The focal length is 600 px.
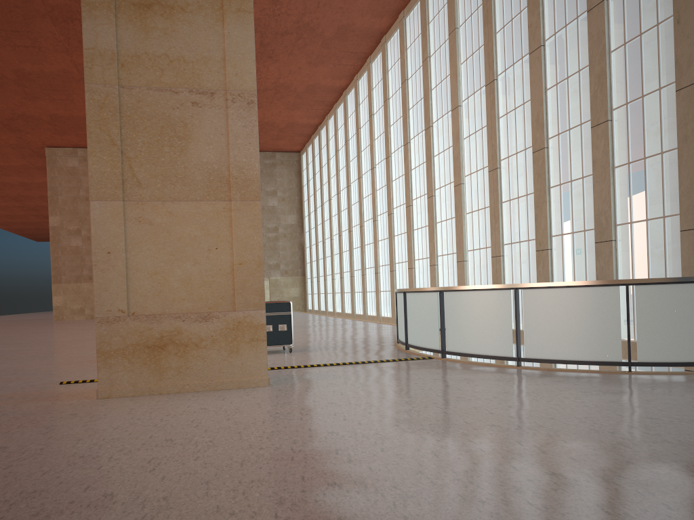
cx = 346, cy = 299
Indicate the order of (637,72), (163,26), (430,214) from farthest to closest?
1. (430,214)
2. (637,72)
3. (163,26)

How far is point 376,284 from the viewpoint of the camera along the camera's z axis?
4034 centimetres

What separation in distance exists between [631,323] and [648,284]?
6.58 m

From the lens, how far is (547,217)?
20.7m

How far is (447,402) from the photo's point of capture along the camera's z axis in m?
9.07

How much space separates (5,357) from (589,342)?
1822 cm

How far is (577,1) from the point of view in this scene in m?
18.8

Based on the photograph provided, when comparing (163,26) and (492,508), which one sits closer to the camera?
(492,508)

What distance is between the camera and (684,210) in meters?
14.9

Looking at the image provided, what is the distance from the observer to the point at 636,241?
1675 centimetres

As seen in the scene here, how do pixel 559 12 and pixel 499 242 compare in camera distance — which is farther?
pixel 499 242

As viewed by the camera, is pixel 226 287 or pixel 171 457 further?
pixel 226 287

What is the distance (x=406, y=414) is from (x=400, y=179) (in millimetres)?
28391

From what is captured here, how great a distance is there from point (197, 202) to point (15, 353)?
1443 centimetres

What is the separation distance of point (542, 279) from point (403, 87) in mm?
17379

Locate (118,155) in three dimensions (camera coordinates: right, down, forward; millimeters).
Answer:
(-4091, -2576, 10727)

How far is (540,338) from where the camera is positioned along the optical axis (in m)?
12.3

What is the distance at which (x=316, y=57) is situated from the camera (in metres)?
39.6

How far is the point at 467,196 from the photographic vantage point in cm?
2690

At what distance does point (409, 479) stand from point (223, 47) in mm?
9041

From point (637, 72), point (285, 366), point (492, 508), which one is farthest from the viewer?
point (637, 72)

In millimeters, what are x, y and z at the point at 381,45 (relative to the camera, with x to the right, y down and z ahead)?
(2165, -15786, 37200)

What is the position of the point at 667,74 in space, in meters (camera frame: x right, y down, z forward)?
(8.26, -5.78, 15.44)
